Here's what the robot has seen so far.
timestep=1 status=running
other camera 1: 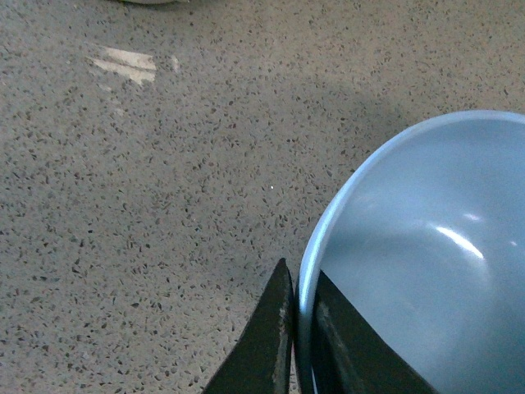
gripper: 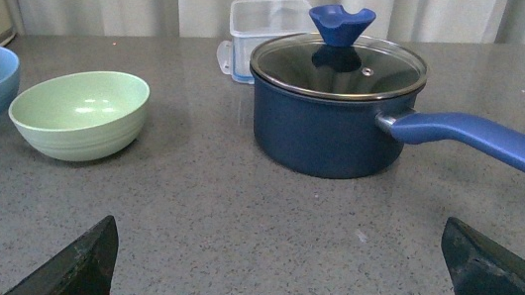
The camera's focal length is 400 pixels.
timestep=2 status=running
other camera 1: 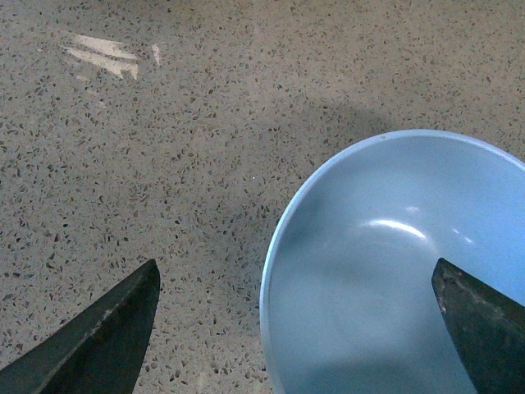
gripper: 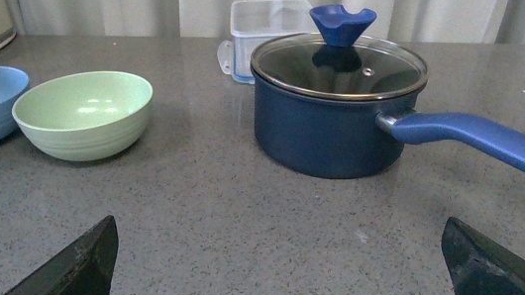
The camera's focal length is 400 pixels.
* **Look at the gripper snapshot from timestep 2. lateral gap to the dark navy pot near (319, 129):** Right: 60 mm
